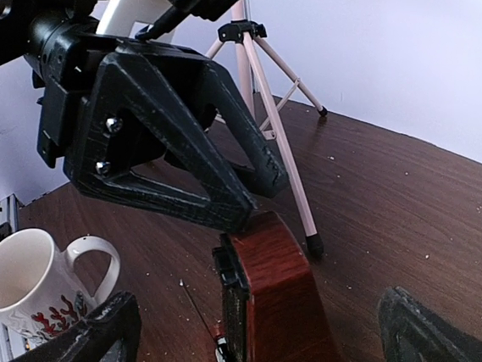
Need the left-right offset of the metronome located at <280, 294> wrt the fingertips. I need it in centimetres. 0.8 cm right
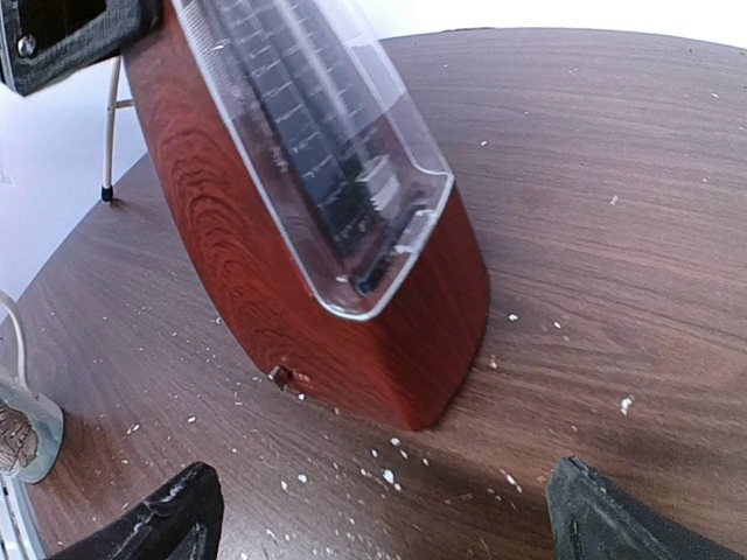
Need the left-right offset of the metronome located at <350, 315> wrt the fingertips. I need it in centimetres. 1.0 cm left
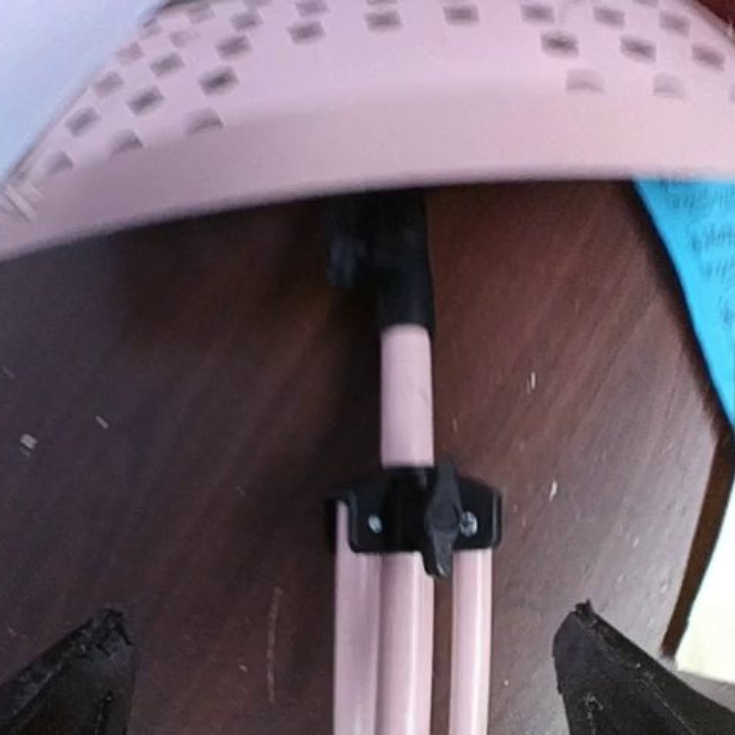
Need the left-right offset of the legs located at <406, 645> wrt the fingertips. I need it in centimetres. 1.8 cm right
